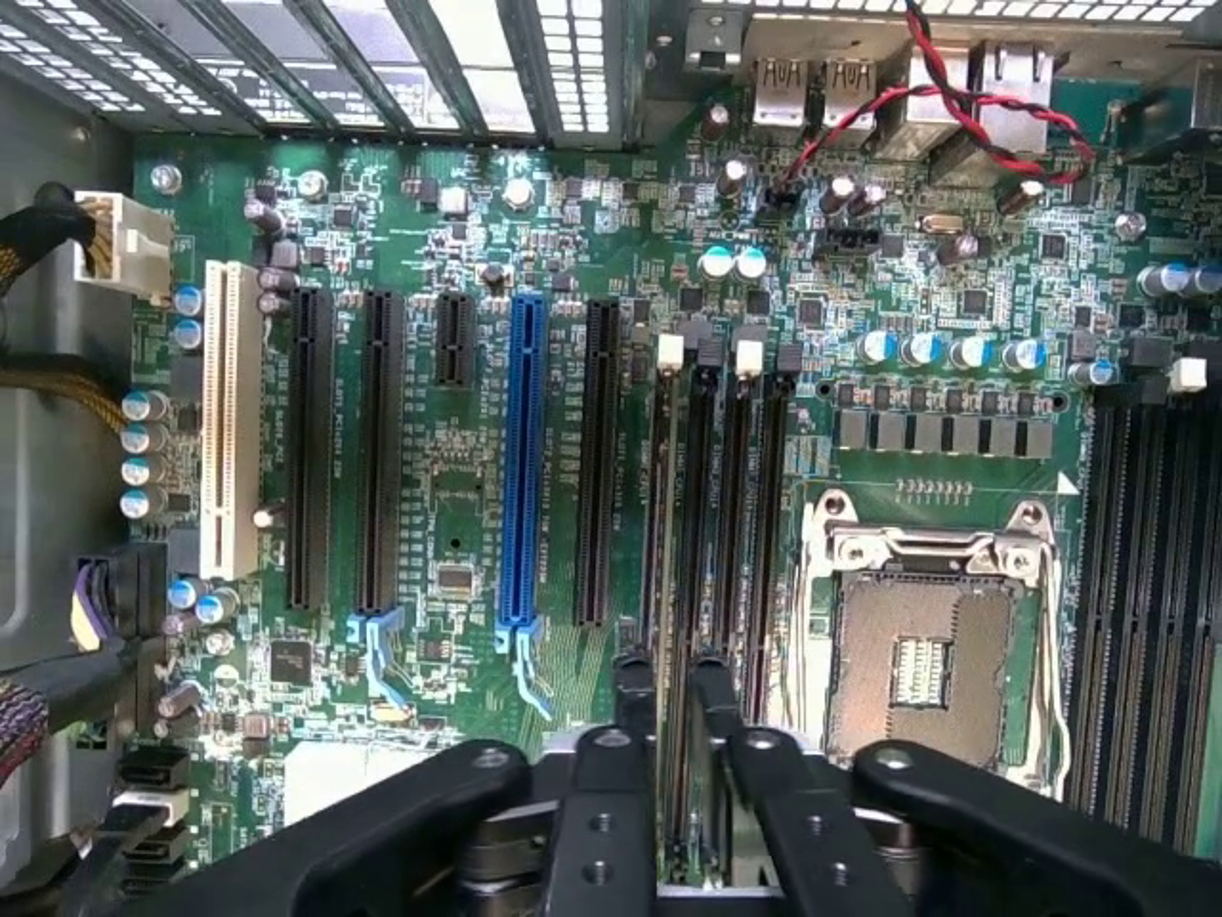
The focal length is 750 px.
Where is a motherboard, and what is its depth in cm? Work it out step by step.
Position in the image: (510, 419)
Edge pixels: (130, 493), (1091, 455)
Span in the image = √((1091 − 130)² + (493 − 455)²) = 962 px
Real span ≈ 27.1 cm
Distance from the camera = focal length × real span ÷ span in the image = 750 × 27.1 ÷ 962 = 21.1 cm
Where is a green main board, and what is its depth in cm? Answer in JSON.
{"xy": [631, 237], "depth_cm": 21.0}
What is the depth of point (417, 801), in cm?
8.9
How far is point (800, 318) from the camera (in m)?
0.210
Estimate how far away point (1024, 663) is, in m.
0.214
